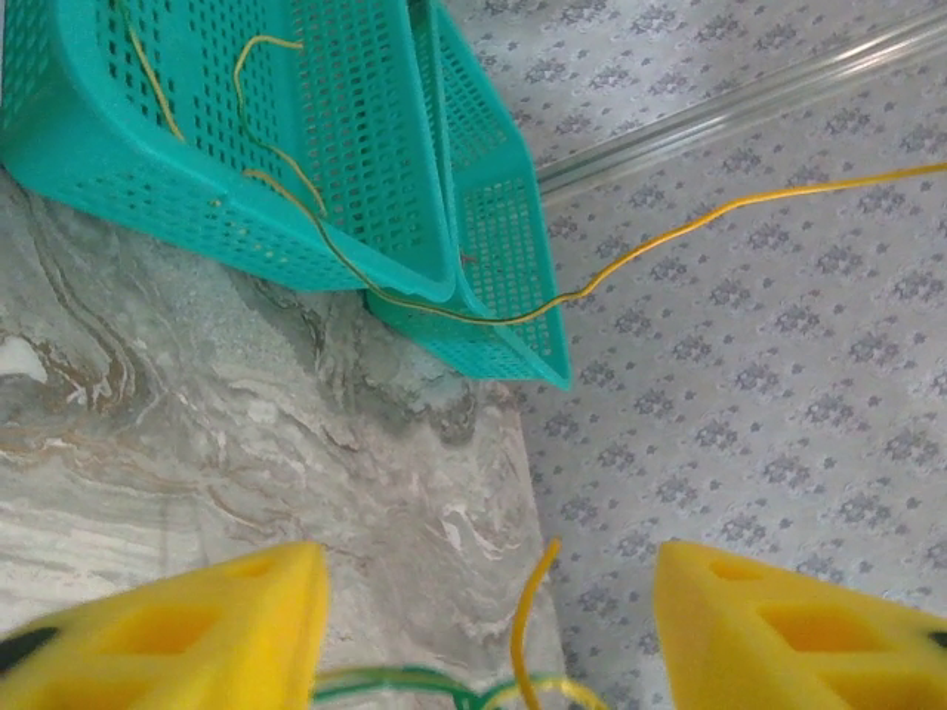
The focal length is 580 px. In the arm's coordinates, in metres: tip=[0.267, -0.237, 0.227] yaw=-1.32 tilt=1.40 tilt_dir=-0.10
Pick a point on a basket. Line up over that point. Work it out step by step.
Basket: at (86, 139)
Going straight down, the gripper lands: left of the picture
Offset right in the picture ≈ -0.058 m, after correcting for the viewing angle (in raw pixels, the point is right of the landing spot)
Offset up in the picture ≈ 0.161 m
Picture right, in the arm's axes = (cos(yaw), sin(yaw)) = (cos(-1.32), sin(-1.32)) = (0.248, -0.969)
Picture up, in the arm's axes = (-sin(yaw), cos(yaw)) = (0.969, 0.248)
Move = offset right × picture right + offset up × picture up = -0.058 × (0.248, -0.969) + 0.161 × (0.969, 0.248) = (0.142, 0.096) m
Goal = tip + move = (0.267, -0.237) + (0.142, 0.096) = (0.409, -0.141) m
Length of the move = √(0.142² + 0.096²) = 0.171 m
Already lined up (within 0.02 m)? 0.171 ≥ 0.02, so no
